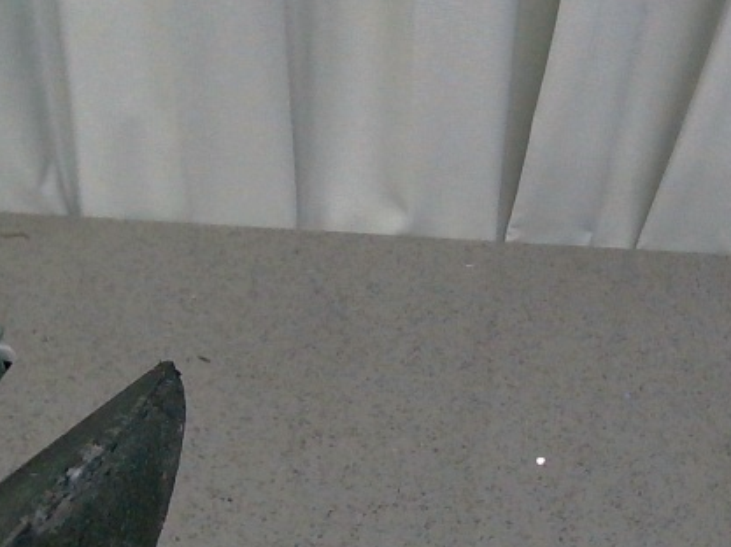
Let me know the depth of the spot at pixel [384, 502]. 0.414 m
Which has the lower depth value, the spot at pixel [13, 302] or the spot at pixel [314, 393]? the spot at pixel [314, 393]
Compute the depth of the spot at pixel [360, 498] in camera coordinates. 0.416 m
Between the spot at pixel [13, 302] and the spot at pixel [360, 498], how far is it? 0.330 m
